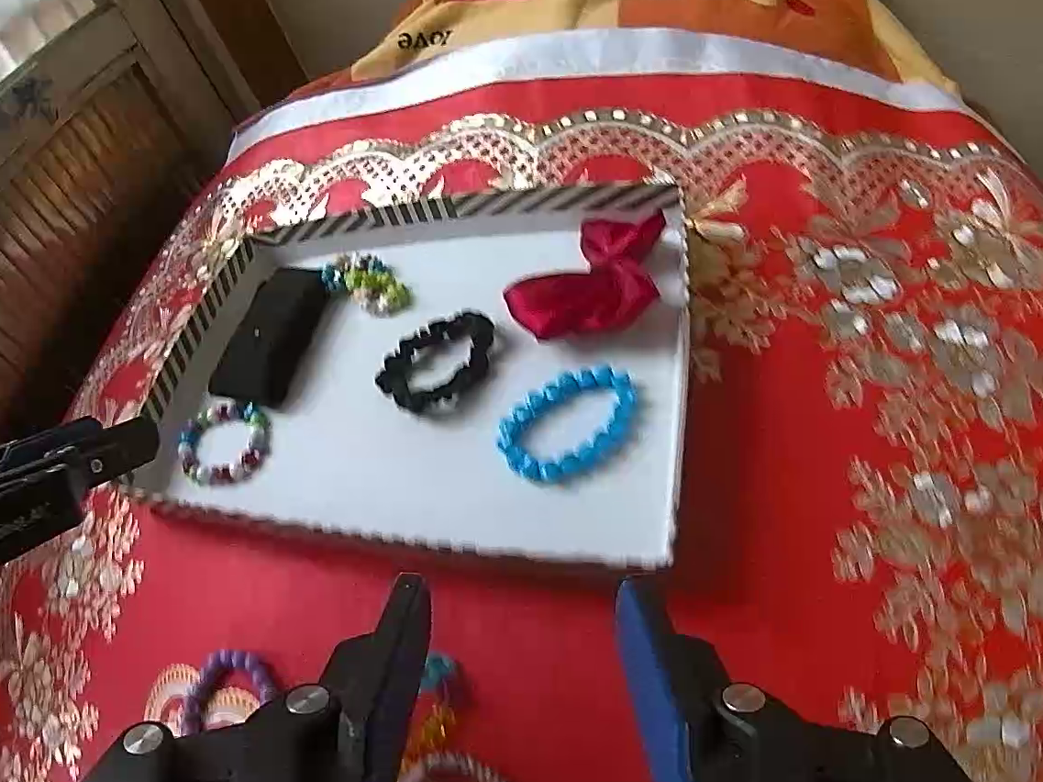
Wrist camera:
Where the black scrunchie near [471, 325] currently is, that's where the dark red satin bow near [613, 292] should go; what's the move in the camera's left/right, up/down and forward/back directions?

7.4 cm to the left, then 1.3 cm down, then 2.5 cm forward.

Would the gripper, opening to 20 cm, be too small for the black scrunchie near [471, 325]? Reply YES or NO.

NO.

